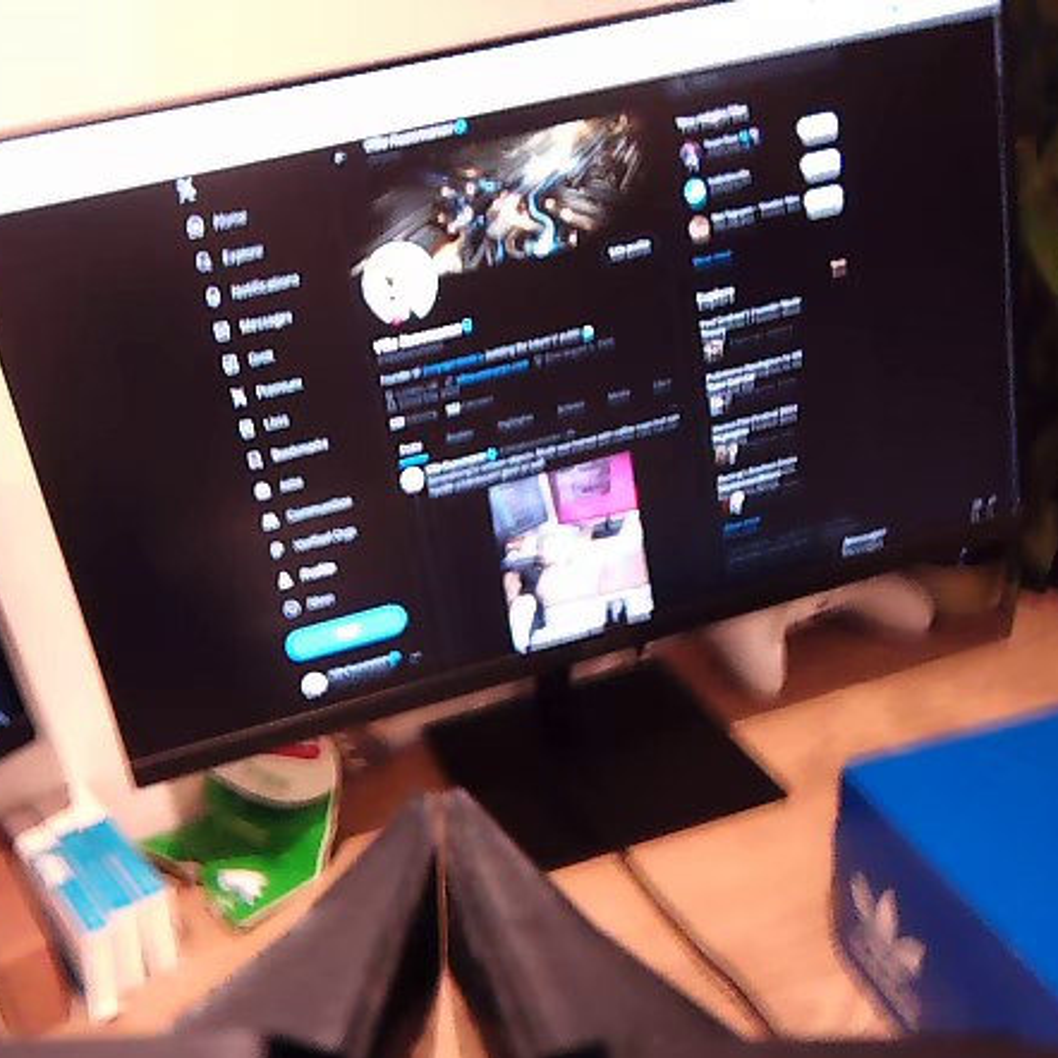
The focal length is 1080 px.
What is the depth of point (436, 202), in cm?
53.1
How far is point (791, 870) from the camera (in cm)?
60.1
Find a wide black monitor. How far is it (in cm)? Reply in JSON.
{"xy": [503, 360], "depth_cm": 55.8}
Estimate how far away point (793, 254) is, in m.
0.575
